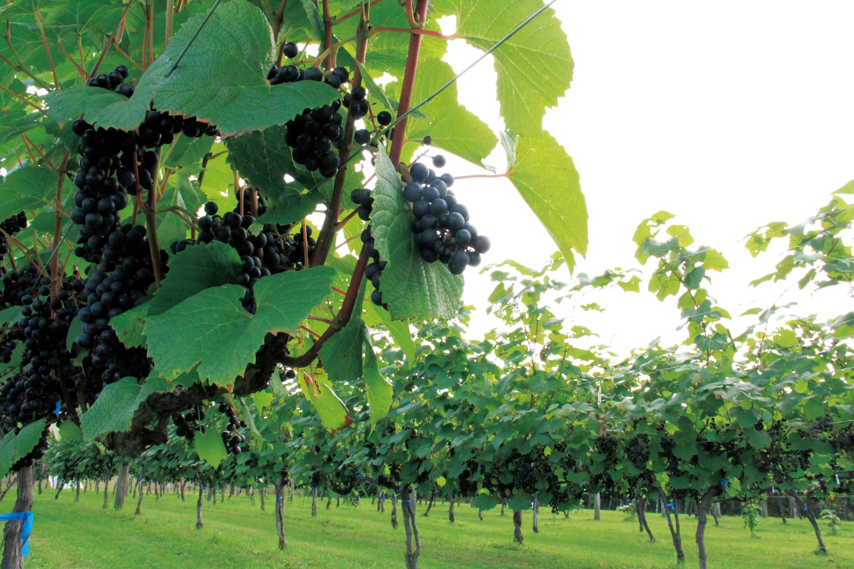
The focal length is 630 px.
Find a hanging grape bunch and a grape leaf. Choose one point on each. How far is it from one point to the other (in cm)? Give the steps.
Hanging grape bunch: pixel (317, 119), depth ≈ 51.4 cm
Grape leaf: pixel (231, 324), depth ≈ 48.8 cm
Offset across the image ≈ 17.6 cm
Depth offset = 51.4 - 48.8 = 2.6 cm
Straight-line distance = √(offset across the image² + depth offset²) = √(17.6² + 2.6²) = 17.8 cm
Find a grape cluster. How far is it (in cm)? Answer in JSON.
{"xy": [442, 220], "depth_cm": 48.6}
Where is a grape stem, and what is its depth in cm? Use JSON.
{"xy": [337, 318], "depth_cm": 57.2}
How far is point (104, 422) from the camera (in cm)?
59.4
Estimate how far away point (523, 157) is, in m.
0.59
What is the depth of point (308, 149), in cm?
51.4
